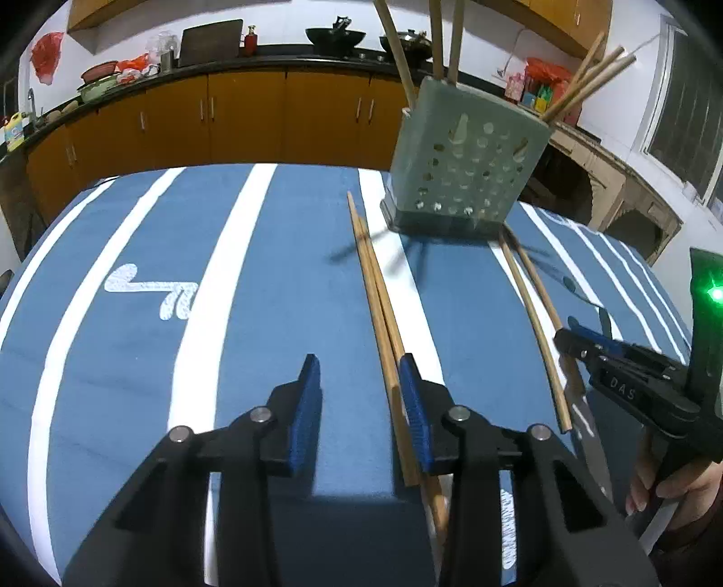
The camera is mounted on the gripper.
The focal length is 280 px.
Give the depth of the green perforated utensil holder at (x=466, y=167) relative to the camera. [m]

About 0.209 metres

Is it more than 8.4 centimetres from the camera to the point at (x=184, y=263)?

Yes

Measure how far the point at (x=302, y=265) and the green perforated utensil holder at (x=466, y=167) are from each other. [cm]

About 16.0 centimetres

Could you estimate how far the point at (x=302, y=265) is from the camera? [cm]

About 20.7 centimetres

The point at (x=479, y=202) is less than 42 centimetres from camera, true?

Yes

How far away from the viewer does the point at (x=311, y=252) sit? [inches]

About 8.6 inches

